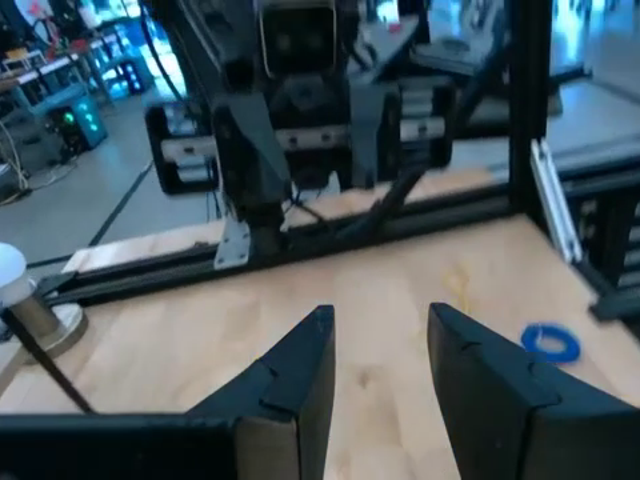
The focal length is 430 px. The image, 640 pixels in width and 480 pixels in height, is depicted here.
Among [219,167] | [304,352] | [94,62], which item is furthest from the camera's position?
[94,62]

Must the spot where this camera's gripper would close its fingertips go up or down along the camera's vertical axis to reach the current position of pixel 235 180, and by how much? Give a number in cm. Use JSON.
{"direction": "up", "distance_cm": 5.3}

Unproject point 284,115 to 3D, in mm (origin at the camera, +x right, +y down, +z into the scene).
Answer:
(-21, -73, 256)

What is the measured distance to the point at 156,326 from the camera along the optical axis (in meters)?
0.575

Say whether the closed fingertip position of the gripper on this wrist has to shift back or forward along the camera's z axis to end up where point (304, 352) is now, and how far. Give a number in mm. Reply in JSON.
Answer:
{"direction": "back", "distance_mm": 31}

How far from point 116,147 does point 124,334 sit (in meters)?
4.458

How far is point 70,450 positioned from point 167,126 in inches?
9.21

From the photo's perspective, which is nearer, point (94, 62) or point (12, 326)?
point (12, 326)

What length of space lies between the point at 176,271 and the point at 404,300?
0.343 metres

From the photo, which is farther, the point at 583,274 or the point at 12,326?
the point at 583,274

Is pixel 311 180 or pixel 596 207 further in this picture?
pixel 596 207

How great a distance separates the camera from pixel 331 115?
0.845 ft

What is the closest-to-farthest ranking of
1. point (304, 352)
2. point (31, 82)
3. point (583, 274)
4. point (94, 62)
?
1. point (304, 352)
2. point (583, 274)
3. point (31, 82)
4. point (94, 62)

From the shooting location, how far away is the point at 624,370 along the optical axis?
14.57 inches

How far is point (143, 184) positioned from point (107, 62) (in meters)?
2.553

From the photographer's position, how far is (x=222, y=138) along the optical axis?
0.763 ft

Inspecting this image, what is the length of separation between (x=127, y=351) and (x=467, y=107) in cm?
51.7

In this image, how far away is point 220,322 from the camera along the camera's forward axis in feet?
1.804

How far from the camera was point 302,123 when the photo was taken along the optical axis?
256 mm

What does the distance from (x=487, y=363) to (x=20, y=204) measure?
4.434 metres

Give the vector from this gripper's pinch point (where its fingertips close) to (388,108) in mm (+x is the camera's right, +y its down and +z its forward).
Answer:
(24, -94, 133)

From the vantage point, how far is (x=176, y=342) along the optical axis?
53.8cm

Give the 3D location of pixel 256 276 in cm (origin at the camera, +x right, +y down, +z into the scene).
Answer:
(-8.9, 5.2, 61.6)

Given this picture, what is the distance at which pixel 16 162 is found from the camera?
4.159 metres

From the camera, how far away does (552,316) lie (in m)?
0.438

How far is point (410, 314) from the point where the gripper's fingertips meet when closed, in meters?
0.395

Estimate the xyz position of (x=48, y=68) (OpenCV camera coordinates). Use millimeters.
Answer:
(-2784, -1760, 4521)
